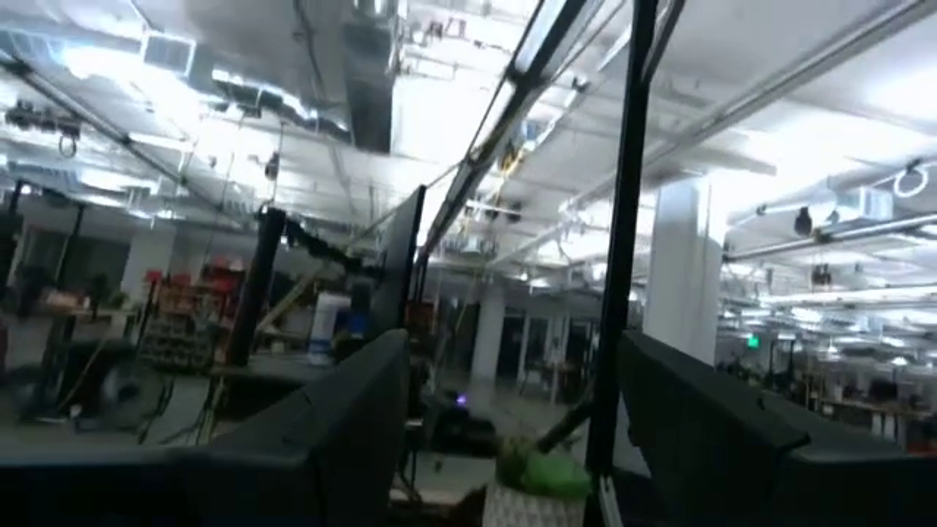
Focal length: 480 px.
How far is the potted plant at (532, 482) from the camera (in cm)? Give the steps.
True size ≈ 12.9 cm
Endpoints: (495, 482), (590, 482)
Apparent size = 590 - 495 = 95 px
Depth = focal length × true size / apparent size = 480 × 12.9 / 95 = 65.2 cm
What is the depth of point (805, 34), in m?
2.676
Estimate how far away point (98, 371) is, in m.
3.388
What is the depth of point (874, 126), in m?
3.293
